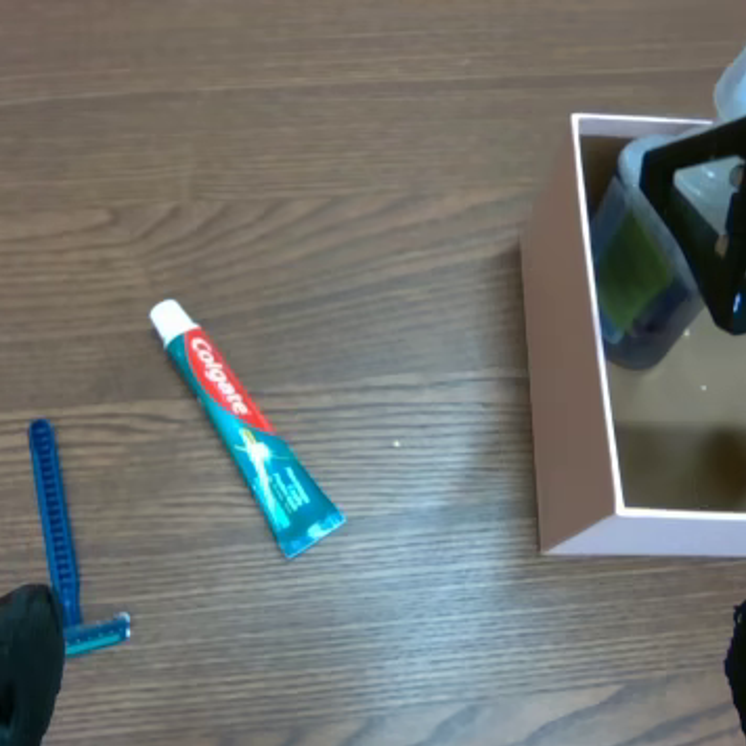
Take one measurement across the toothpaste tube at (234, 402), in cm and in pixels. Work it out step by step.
True span ≈ 14.4 cm
Endpoints: (173, 300), (316, 539)
Span in pixels = √((316 − 173)² + (539 − 300)²) = 279 px
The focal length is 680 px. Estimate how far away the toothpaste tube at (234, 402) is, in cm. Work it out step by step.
Depth = focal length × true span / span in pixels = 680 × 14.4 / 279 = 35.1 cm
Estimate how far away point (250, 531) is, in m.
0.328
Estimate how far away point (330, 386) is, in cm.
36.0
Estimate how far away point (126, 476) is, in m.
0.334
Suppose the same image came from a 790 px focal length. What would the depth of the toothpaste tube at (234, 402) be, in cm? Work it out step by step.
Depth = focal length × true span / span in pixels = 790 × 14.4 / 279 = 40.8 cm
